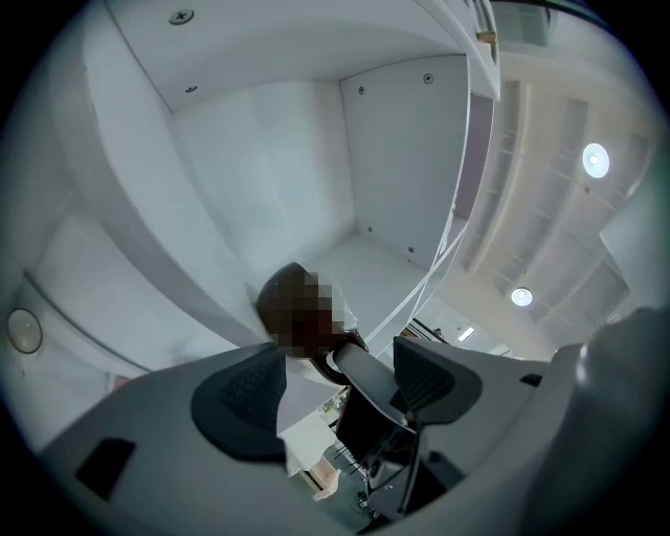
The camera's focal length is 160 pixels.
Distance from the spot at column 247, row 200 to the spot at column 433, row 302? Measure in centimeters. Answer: 677.4 cm.
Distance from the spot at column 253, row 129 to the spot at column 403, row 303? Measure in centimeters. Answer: 43.0 cm.
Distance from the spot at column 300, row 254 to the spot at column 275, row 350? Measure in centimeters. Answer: 34.3 cm.
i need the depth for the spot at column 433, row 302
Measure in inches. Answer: 217.8 in.
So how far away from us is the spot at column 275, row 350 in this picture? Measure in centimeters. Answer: 7.4 cm.
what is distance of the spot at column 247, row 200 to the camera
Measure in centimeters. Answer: 25.8 cm.
